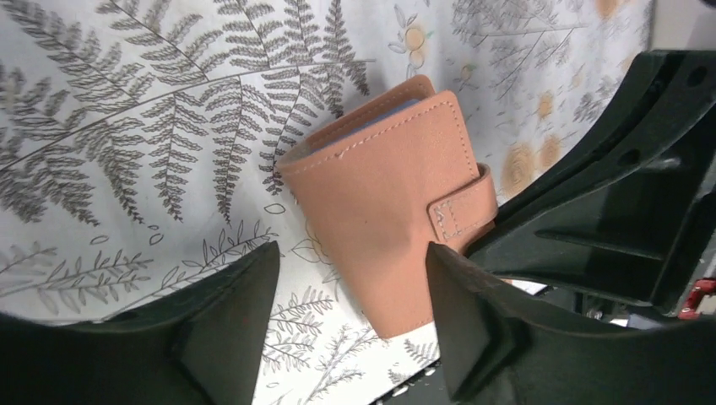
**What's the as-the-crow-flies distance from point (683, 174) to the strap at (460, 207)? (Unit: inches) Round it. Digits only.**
3

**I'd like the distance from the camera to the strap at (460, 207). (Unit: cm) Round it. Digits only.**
16

